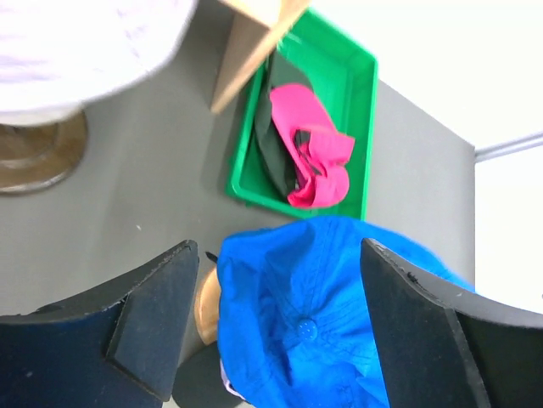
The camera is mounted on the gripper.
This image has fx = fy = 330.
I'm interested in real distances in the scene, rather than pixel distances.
Input: How far from point column 158, row 332 is point column 276, row 335? Round it.
Output: ~18cm
Input: What's the depth of point column 276, row 335 in this frame? Round it.
Output: ~27cm
Input: What depth would a depth sensor at the camera report for point column 231, row 202? Round it.
Output: ~50cm
Input: Depth of point column 220, row 331 from the viewer? Round it.
Output: ~31cm
Input: What's the depth of point column 103, row 224 in this frame? Round it.
Output: ~41cm
Input: I want the one farther from the camera, point column 158, row 332 or point column 141, row 59.
Output: Point column 141, row 59
Input: What's the camera depth reading for point column 455, row 36? Round it.
Output: ~62cm
Input: Length of the straight line joining point column 231, row 202 and point column 141, row 59? Round it.
Output: ~38cm
